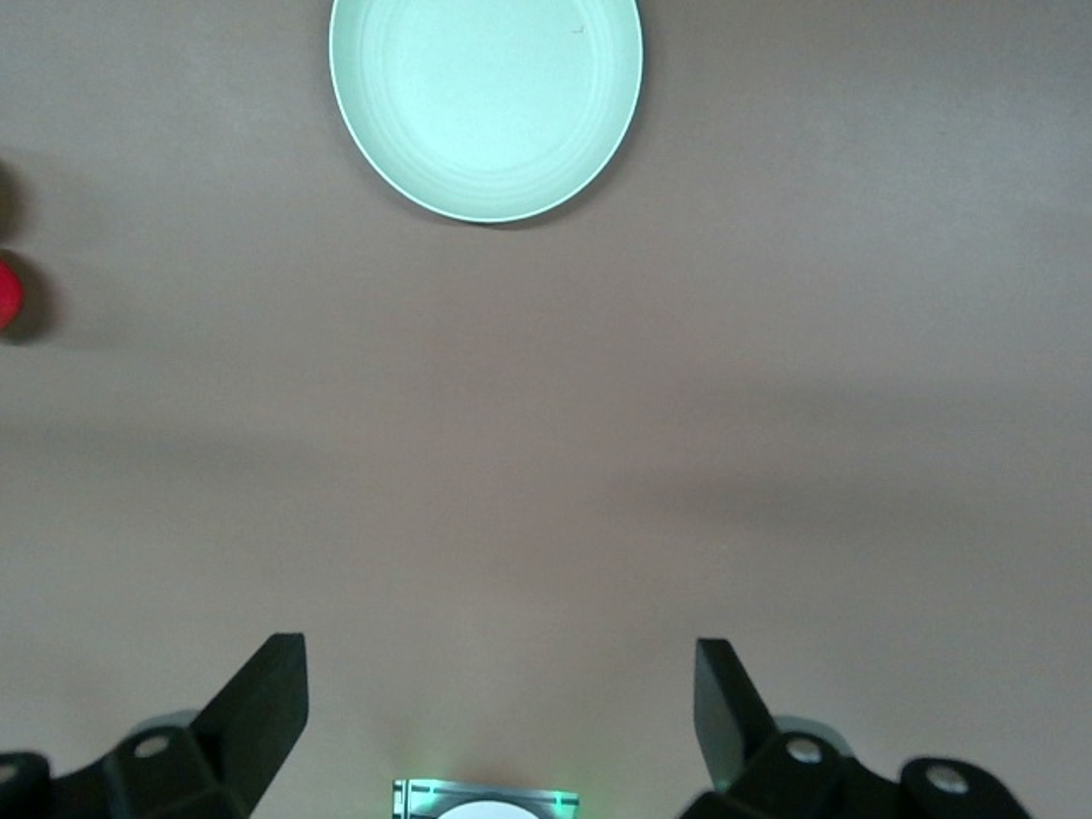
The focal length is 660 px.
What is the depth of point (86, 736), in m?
0.665
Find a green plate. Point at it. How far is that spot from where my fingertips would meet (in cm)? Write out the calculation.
Where the fingertips would meet: at (506, 652), depth ≈ 16.4 cm
Green plate: at (487, 103), depth ≈ 49.9 cm
Ahead = object depth − fingertip depth = 49.9 − 16.4 = 33.5 cm
Right of the fingertips ≈ -3.7 cm
Down from the fingertips ≈ -29.4 cm
Distance = √(ahead² + right² + down²) = √(33.5² + (-3.7)² + (-29.4)²) = 44.7 cm
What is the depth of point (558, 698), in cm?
64.5
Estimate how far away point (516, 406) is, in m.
0.566
